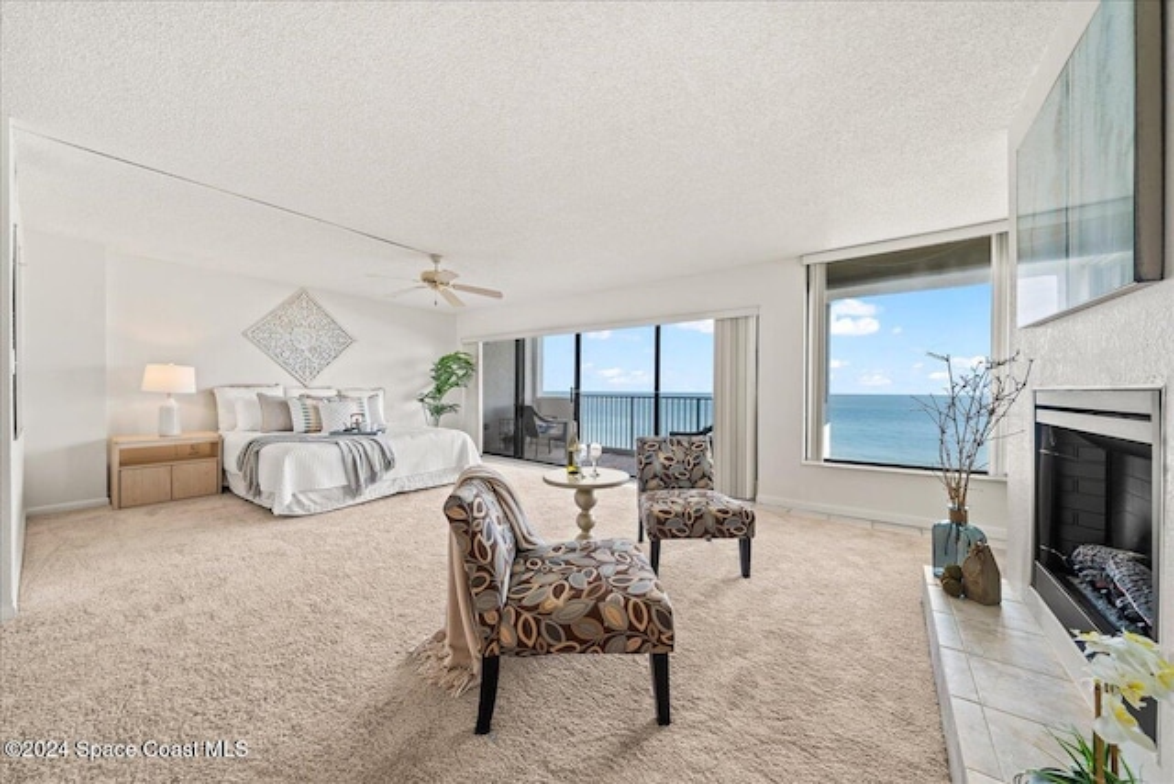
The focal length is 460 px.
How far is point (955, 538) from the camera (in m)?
2.19
